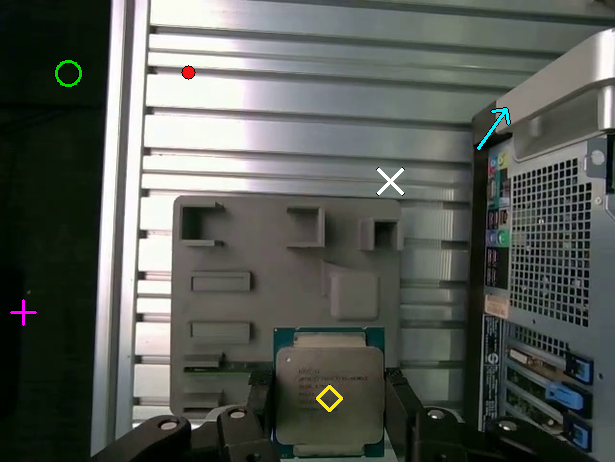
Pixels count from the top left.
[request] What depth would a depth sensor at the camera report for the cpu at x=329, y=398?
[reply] About 0.148 meters.
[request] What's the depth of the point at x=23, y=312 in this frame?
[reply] 1.153 meters or so.
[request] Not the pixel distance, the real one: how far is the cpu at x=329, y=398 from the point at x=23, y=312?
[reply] Somewhere around 1.341 meters.
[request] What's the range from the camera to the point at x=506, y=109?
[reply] Roughly 0.314 meters from the viewpoint.
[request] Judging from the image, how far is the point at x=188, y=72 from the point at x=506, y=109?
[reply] Roughly 0.292 meters in a straight line.
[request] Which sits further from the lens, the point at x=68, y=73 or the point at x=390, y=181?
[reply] The point at x=68, y=73 is more distant.
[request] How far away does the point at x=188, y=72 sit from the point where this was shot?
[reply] That's 0.371 meters.
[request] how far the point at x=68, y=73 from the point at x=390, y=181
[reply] 1.213 meters or so.
